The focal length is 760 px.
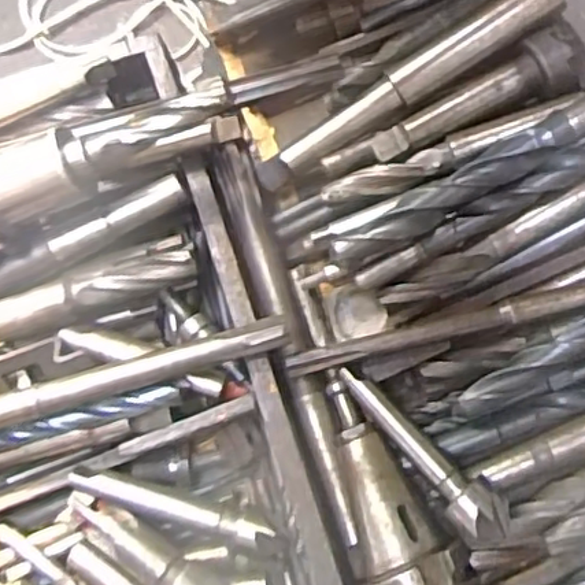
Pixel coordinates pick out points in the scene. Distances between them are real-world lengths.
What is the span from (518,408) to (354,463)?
9.9 centimetres

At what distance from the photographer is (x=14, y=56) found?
0.99 m

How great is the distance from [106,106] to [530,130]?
0.836ft

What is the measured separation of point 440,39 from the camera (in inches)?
17.21

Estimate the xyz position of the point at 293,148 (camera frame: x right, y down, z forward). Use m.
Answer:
(0.002, -0.088, 0.455)

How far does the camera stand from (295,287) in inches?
18.19

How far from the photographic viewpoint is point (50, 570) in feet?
1.45

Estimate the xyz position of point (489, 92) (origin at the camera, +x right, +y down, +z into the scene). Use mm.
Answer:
(117, -119, 429)

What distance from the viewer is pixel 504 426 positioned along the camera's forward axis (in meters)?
0.43

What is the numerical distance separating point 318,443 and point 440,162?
17.3 centimetres

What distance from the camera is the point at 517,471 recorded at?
423 mm

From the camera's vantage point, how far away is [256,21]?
0.49m

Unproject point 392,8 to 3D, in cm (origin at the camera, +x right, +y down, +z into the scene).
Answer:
(6.6, -18.8, 47.8)

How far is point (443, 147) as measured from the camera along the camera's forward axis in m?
0.43

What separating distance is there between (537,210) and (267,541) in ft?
0.75

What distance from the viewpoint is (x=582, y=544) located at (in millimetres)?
396

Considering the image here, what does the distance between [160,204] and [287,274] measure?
0.08m
